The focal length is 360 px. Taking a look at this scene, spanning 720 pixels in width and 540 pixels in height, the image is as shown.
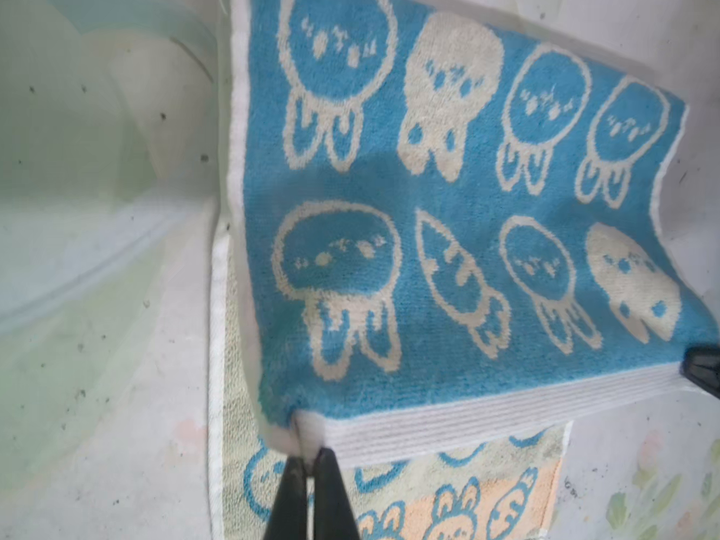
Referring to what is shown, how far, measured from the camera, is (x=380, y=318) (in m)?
0.127

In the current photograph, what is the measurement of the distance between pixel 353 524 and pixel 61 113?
5.55 inches

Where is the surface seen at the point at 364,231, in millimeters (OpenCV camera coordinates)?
(0, -13, 136)

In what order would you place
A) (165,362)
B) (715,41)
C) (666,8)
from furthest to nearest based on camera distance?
(715,41) → (666,8) → (165,362)

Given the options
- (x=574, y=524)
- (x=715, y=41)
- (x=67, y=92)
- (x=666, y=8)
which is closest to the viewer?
(x=67, y=92)

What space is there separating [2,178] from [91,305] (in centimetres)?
4.8

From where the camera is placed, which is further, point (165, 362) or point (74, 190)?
point (165, 362)

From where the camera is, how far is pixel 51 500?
0.439 feet

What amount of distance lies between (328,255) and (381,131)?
0.189ft

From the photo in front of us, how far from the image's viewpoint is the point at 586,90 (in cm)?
20.0

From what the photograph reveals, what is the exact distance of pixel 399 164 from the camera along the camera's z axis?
0.522 feet

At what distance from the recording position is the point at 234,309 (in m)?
0.153

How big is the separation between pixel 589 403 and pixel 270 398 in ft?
0.477

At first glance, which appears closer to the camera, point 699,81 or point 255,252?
point 255,252

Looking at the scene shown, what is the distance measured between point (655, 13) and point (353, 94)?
0.213m

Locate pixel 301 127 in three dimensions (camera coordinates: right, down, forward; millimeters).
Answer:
(-23, -49, 132)

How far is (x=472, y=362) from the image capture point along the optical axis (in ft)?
0.457

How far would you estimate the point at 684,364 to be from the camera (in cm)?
21.9

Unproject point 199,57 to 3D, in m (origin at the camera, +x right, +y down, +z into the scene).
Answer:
(-0.059, -0.072, 0.125)

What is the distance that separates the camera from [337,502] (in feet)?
0.246

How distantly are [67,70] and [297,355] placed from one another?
114 millimetres

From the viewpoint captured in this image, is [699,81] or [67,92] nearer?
[67,92]

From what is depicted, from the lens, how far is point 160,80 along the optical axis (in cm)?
12.1
